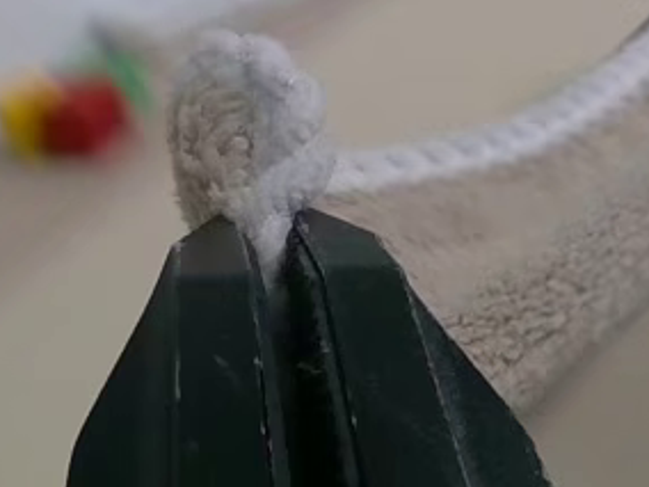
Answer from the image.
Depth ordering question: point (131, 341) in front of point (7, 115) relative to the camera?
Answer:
Yes
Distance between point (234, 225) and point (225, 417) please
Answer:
Looks like 29 millimetres.
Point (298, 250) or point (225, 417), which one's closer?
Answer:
That's point (225, 417).
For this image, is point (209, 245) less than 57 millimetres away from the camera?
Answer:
No
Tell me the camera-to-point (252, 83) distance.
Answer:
Somewhere near 94 millimetres.
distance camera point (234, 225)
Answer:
Roughly 90 millimetres.
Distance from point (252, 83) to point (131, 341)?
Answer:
~33 millimetres
